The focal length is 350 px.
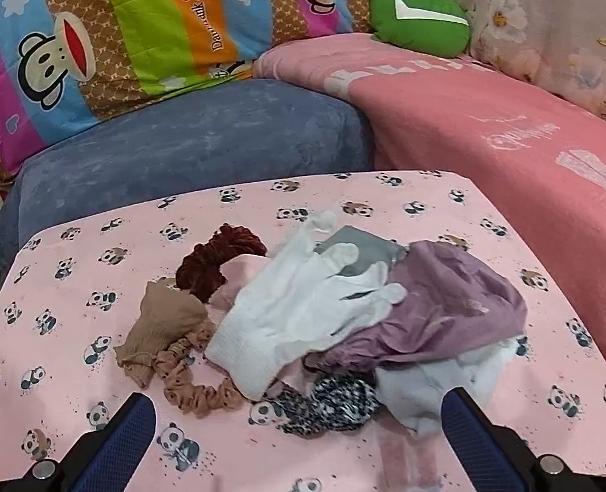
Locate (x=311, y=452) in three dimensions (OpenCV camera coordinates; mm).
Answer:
(6, 136, 204)

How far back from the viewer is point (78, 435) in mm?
204

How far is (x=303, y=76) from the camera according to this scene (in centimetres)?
79.3

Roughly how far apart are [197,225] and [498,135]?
0.472 meters

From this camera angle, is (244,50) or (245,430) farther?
(244,50)

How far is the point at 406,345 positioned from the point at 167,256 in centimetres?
26.1

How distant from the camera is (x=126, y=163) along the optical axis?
0.528 m

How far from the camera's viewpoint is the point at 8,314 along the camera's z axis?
0.302 metres

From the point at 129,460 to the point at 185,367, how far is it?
0.540 feet

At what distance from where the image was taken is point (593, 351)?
24.4cm

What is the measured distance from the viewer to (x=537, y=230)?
0.428 m

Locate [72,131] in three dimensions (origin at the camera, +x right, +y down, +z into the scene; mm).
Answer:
(-543, -293, 677)

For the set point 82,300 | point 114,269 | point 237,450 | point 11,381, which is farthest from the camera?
point 114,269

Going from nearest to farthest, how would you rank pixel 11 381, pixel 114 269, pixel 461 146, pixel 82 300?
pixel 11 381
pixel 82 300
pixel 114 269
pixel 461 146

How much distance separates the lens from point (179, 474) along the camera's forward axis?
190 mm

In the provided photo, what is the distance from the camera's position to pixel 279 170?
2.098ft

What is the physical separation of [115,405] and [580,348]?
0.420 meters

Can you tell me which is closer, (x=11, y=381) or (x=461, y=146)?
(x=11, y=381)

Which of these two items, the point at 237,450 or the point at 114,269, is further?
the point at 114,269

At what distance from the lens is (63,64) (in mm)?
561

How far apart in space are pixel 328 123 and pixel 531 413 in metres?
0.610

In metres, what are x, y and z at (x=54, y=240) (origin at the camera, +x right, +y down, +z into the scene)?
(-0.345, -0.020, 0.400)

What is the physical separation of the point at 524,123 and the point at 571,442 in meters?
0.578
